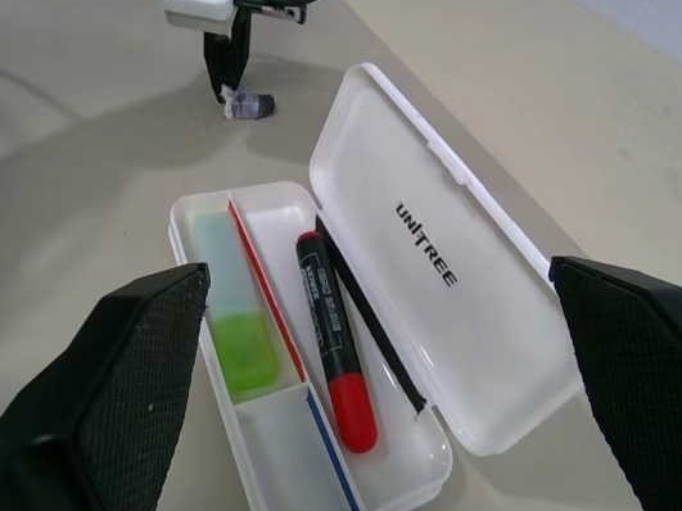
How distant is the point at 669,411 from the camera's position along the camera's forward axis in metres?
0.07

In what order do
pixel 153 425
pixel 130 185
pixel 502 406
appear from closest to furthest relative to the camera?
pixel 153 425 < pixel 502 406 < pixel 130 185

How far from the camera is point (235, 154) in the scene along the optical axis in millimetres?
354

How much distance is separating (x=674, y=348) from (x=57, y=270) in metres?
0.28

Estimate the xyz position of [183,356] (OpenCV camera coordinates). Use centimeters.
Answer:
(-2.6, 1.7, 8.6)

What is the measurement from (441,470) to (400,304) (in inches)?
3.15

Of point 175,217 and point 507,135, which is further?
point 507,135

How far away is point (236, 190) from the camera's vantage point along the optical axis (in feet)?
1.02

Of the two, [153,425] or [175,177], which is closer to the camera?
[153,425]

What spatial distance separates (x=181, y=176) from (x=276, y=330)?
0.437 ft

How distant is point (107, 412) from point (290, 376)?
0.633ft

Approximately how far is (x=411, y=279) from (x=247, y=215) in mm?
120

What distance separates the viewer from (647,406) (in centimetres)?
7.1

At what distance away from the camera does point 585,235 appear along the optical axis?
0.37 meters

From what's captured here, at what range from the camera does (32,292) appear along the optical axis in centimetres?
25.9

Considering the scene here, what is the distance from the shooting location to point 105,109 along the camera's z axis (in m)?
0.36

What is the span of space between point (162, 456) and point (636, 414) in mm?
70

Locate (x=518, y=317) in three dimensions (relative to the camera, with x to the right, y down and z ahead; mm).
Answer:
(71, 25, 204)

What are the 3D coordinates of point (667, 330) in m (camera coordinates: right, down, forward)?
(0.044, 0.010, 0.068)

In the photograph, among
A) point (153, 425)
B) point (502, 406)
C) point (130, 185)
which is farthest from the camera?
point (130, 185)

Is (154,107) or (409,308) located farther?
(154,107)

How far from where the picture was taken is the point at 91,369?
0.207ft

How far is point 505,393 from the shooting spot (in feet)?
0.70
